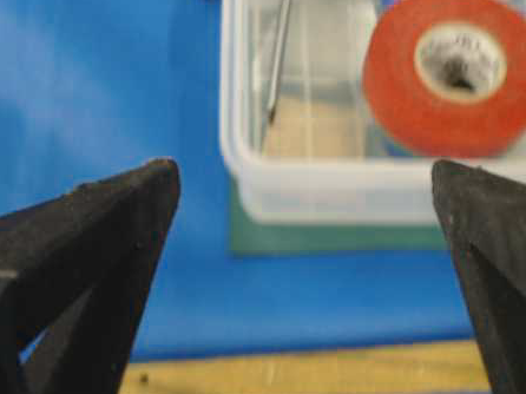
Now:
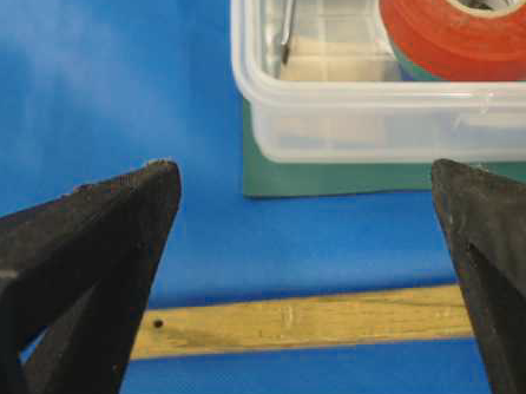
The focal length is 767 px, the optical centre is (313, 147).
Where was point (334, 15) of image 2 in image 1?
[319, 78]
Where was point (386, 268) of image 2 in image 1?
[363, 328]
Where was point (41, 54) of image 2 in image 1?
[37, 110]
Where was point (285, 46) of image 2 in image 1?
[272, 109]
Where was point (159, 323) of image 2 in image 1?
[145, 378]
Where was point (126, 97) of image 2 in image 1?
[118, 155]
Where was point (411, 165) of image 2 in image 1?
[389, 228]
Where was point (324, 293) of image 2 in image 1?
[304, 352]
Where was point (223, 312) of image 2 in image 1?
[207, 370]
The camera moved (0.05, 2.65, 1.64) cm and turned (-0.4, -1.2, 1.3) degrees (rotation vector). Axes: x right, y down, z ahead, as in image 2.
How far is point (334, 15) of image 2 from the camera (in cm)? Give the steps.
Same point in image 1: (319, 78)
Lens distortion: small
Without the rotation = (319, 78) rotated by (0.4, 1.2, -1.3) degrees = (333, 72)
Disparity in y = 72 - 15 = 57 px
Pixels from centre = 72 - 147 = -75 px
Depth = (focal length × move down - pixels from centre × move ahead) / disparity = (767 × 2.65 - (-75) × 1.64) / 57 = (2032.55 - (-123)) / 57 = 2155.55 / 57 = 37.8 cm
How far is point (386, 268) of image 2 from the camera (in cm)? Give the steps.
Same point in image 1: (363, 328)
Lens distortion: small
Without the rotation = (363, 328) rotated by (0.4, 1.2, -1.3) degrees = (383, 321)
Disparity in y = 321 - 268 = 53 px
Pixels from centre = 321 - 147 = 174 px
Depth = (focal length × move down - pixels from centre × move ahead) / disparity = (767 × 2.65 - 174 × 1.64) / 53 = (2032.55 - 285.36) / 53 = 1747.19 / 53 = 33.0 cm
